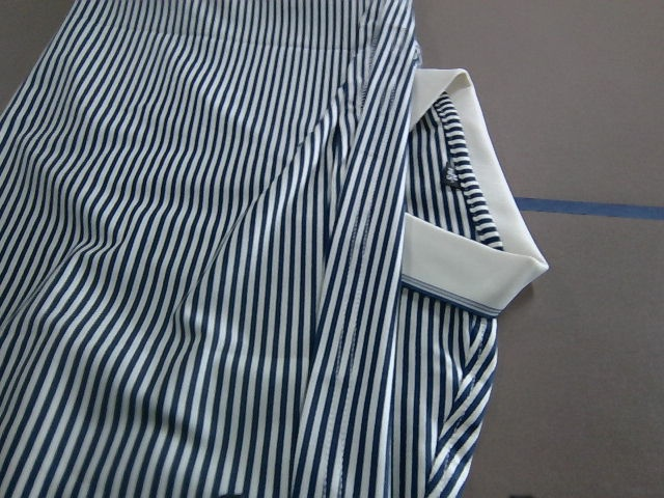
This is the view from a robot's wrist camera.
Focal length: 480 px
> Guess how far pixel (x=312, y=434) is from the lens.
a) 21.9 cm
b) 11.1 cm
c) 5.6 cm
a
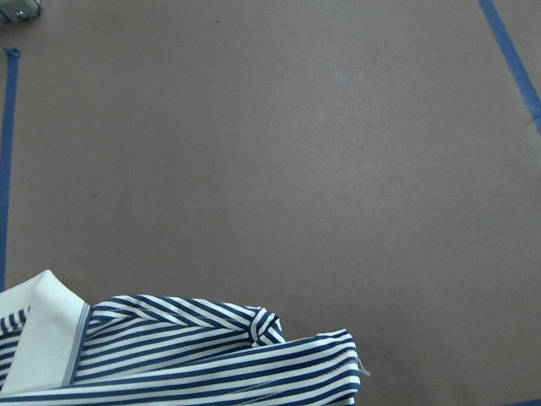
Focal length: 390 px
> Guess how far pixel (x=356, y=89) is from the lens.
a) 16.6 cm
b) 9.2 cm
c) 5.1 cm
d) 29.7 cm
d
